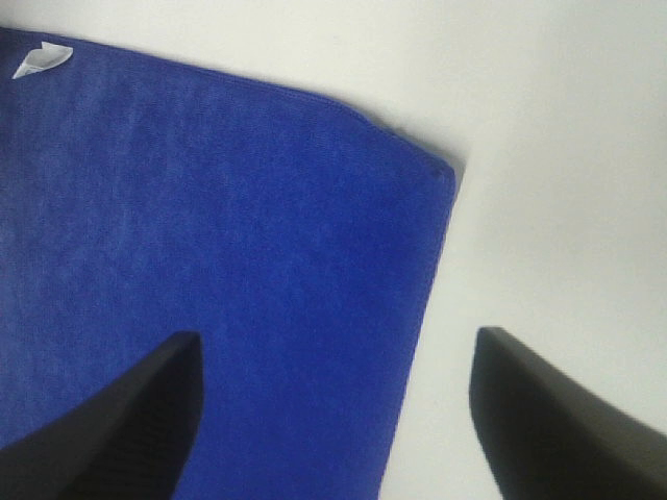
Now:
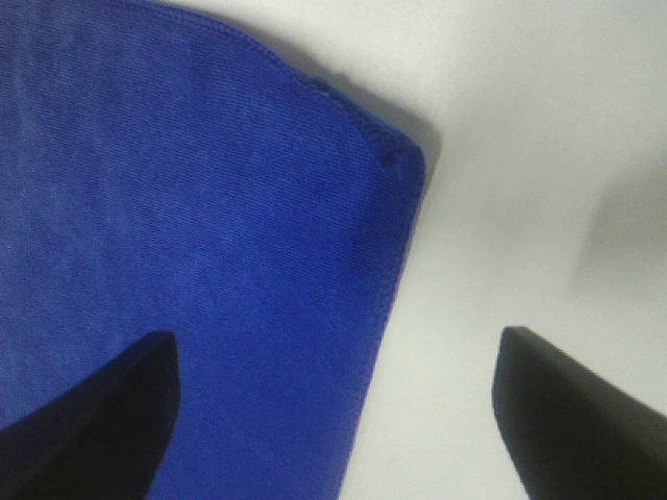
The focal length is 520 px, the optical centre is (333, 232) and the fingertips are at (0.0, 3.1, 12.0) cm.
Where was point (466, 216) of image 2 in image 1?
[483, 214]
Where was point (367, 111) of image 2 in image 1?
[419, 147]
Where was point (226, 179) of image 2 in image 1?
[319, 198]
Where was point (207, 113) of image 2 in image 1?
[309, 154]
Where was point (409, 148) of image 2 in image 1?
[447, 167]
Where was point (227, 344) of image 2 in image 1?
[311, 321]
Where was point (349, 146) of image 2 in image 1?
[405, 171]
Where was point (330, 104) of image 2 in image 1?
[394, 144]
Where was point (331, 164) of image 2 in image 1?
[392, 184]
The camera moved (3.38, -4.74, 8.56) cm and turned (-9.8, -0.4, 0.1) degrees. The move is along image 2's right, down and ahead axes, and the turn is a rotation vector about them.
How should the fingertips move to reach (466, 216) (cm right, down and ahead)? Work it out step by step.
Same point in image 1: (483, 214)
Lens distortion: small
With the camera's turn undone = (483, 214) rotated by (9.8, 0.4, -0.1) degrees = (490, 123)
Disparity in y = 123 - 216 = -93 px
Pixels from centre = 123 - 232 = -109 px
Depth = (focal length * move down - pixels from centre * move ahead) / disparity = (520 * (-4.74) - (-109) * 8.56) / (-93) = (-2464.8 - (-933.04)) / (-93) = -1531.76 / (-93) = 16.5 cm
Right of the camera = (x - centre x) * depth / focal length = (466 - 333) * 16.5 / 520 = 4.2 cm
Down from the camera = (y - centre y) * depth / focal length = (216 - 232) * 16.5 / 520 = -0.5 cm
Offset = (right, down, depth) - fingertips = (4.2, -0.5, 16.5) - (0.0, 3.1, 12.0) = (4.2, -3.6, 4.5) cm
If I closed now, would that point be between the fingertips? no
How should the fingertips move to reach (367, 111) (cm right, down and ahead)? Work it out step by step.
Same point in image 1: (419, 147)
Lens distortion: small
With the camera's turn undone = (419, 147) rotated by (9.8, 0.4, -0.1) degrees = (426, 52)
Disparity in x = 426 - 367 = 59 px
Pixels from centre = 426 - 333 = 93 px
Depth = (focal length * move right - pixels from centre * move ahead) / disparity = (520 * 3.38 - 93 * 8.56) / 59 = (1757.6 - 796.08) / 59 = 961.52 / 59 = 16.3 cm
Right of the camera = (x - centre x) * depth / focal length = (367 - 333) * 16.3 / 520 = 1.1 cm
Down from the camera = (y - centre y) * depth / focal length = (111 - 232) * 16.3 / 520 = -3.8 cm
Offset = (right, down, depth) - fingertips = (1.1, -3.8, 16.3) - (0.0, 3.1, 12.0) = (1.1, -6.9, 4.3) cm
If I closed now, would that point be between the fingertips? no
